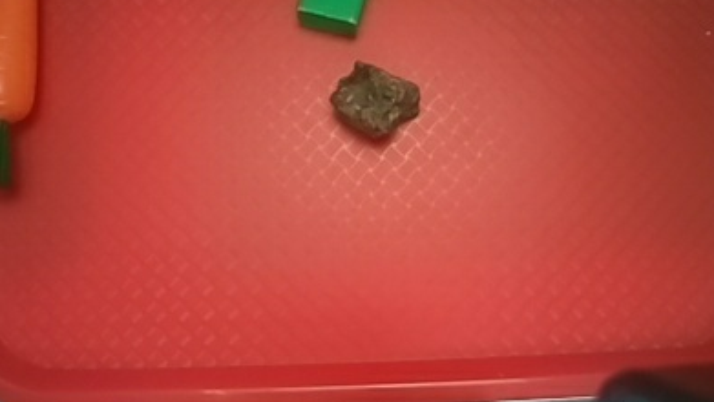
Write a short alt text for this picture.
A dark, rough rock on a textured red tray, with a green block partly in view.
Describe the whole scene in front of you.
A rough, dark grey-brown rock sits on a red tray with a textured, crosshatched surface. Part of a green block shows at the top edge, and an orange object with something dark green below it is cut off at the left edge. A dark, blurry shape pokes into the bottom right corner.
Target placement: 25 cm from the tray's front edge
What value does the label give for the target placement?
25 cm
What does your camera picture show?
It shows a red tray holding a small dark rock, with parts of a green block and an orange object at the edges.
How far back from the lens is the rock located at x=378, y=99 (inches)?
10.3
